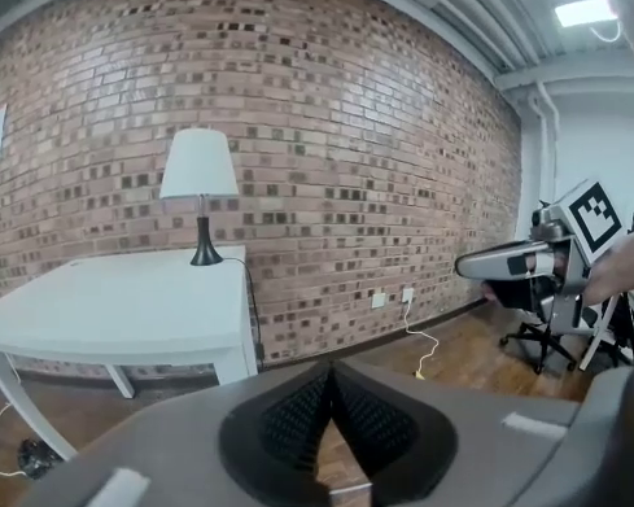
Input: How far is the point at column 222, row 149 from where the picture was taken? Measure in cm.
Output: About 46.0 centimeters.
Input: the depth at the point at column 269, row 148? Measure in cm.
Output: About 75.7 centimeters.
Input: Along the viewing direction, how far away is the point at column 266, row 297? Measure in cm.
Output: About 89.8 centimeters.
Input: Determine whether the point at column 199, row 226 is positioned farther from the camera than the point at column 455, row 298.
Output: No.
Input: nearer the camera? the point at column 292, row 108 or the point at column 151, row 341
Output: The point at column 151, row 341.
